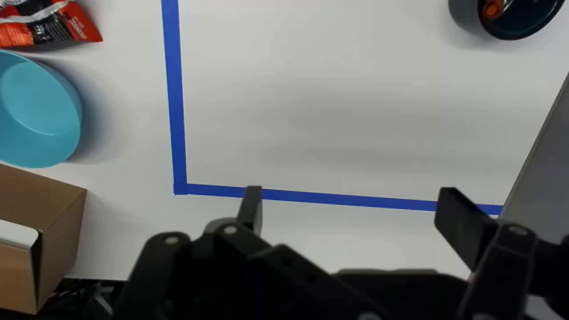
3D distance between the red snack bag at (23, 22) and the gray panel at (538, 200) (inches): 33.4
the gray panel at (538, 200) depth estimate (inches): 23.1
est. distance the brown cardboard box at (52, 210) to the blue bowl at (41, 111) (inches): 6.3
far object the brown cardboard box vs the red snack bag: brown cardboard box
